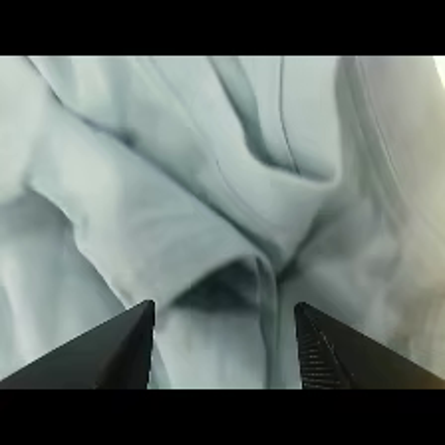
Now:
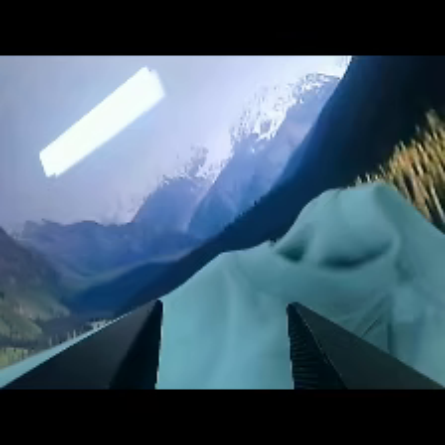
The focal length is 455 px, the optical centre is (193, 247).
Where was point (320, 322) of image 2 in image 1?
on the gripper
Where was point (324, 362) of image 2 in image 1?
on the gripper
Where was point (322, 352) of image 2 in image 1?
on the gripper
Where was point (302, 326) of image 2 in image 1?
on the gripper
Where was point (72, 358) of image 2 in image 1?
on the gripper
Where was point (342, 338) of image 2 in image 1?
on the gripper
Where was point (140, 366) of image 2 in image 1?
on the gripper
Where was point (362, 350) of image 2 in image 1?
on the gripper
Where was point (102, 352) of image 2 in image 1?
on the gripper
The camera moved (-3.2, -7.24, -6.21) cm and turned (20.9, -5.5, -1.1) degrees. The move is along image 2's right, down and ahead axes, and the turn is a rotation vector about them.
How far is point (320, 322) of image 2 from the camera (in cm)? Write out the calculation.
In image 1: it moves with the camera, so can't triangulate
Depth ~ 14.4 cm
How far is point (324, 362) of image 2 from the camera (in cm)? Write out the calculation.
In image 1: it moves with the camera, so can't triangulate
Depth ~ 12.9 cm
